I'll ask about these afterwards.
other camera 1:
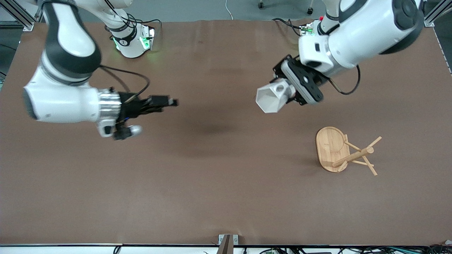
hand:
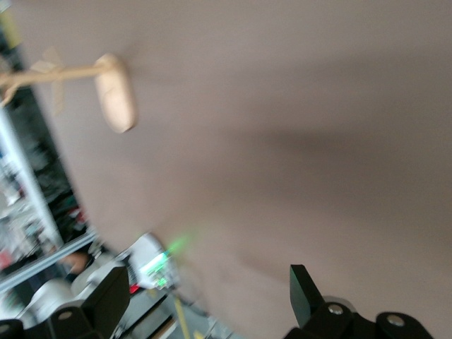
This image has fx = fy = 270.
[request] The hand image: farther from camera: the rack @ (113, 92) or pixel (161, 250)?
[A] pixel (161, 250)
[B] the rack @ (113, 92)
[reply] [A] pixel (161, 250)
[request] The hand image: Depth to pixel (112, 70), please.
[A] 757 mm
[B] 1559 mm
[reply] [A] 757 mm
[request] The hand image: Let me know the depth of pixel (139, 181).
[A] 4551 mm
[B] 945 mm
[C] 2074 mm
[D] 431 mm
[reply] [B] 945 mm
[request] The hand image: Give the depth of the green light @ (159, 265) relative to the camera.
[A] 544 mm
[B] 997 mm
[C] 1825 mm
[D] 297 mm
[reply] [B] 997 mm
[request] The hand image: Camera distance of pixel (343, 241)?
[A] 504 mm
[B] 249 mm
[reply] [A] 504 mm
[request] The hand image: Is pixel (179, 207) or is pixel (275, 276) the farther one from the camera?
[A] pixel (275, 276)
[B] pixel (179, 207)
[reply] [B] pixel (179, 207)
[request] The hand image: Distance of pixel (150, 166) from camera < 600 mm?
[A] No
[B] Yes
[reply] [A] No
